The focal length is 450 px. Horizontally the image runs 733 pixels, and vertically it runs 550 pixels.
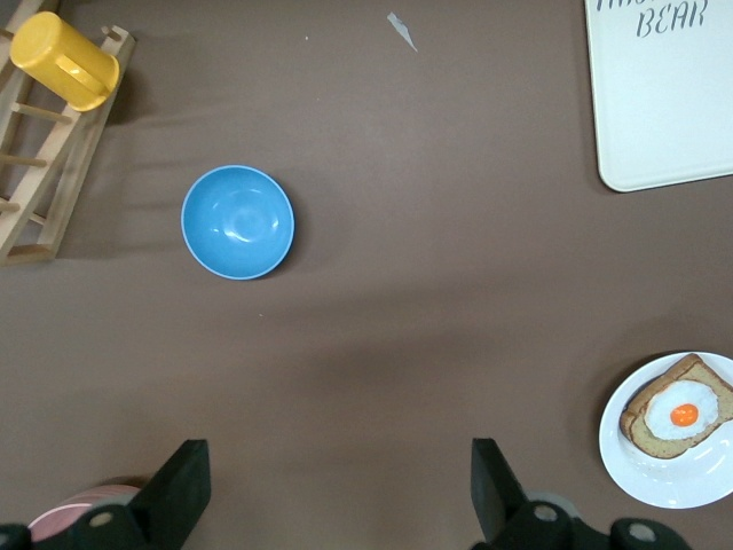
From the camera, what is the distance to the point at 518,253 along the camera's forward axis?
576 millimetres

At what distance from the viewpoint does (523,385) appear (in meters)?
0.61

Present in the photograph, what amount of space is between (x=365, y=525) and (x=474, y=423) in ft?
0.73

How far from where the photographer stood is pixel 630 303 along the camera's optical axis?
1.917ft

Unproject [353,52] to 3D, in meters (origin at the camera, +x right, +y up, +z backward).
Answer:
(-0.021, 0.279, -0.539)

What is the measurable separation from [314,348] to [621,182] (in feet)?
1.48

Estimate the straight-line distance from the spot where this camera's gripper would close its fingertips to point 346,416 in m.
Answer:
0.47

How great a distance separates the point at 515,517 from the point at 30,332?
71.1 centimetres

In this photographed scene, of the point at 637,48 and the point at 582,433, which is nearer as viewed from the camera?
the point at 637,48

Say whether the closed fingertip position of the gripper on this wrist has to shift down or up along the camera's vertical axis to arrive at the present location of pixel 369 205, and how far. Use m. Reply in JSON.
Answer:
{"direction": "up", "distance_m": 0.157}

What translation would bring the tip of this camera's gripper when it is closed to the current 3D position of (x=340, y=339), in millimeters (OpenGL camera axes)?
(-30, -18, -435)

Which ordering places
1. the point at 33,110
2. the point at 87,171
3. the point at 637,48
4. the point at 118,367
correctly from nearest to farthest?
the point at 33,110, the point at 637,48, the point at 87,171, the point at 118,367

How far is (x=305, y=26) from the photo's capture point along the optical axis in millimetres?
536

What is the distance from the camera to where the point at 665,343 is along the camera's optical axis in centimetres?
59.3

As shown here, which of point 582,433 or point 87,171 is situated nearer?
point 87,171

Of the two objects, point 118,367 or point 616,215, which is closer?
point 616,215

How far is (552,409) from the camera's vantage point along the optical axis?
2.004 feet

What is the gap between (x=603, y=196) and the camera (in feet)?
1.84

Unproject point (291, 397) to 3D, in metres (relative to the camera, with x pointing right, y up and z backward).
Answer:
(-0.109, -0.162, -0.614)

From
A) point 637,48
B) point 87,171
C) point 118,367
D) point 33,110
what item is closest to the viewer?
point 33,110

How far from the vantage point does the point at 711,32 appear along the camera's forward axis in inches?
20.74

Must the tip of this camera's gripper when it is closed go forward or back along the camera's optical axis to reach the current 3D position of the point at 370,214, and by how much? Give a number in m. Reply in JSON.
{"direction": "forward", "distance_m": 0.407}

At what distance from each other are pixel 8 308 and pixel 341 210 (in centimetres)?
47.7

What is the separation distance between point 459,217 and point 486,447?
1.502 ft

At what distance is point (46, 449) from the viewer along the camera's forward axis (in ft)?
2.08

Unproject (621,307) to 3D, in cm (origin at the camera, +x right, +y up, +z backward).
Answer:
(33.4, -3.7, -58.6)

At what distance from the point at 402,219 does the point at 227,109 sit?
0.852 feet
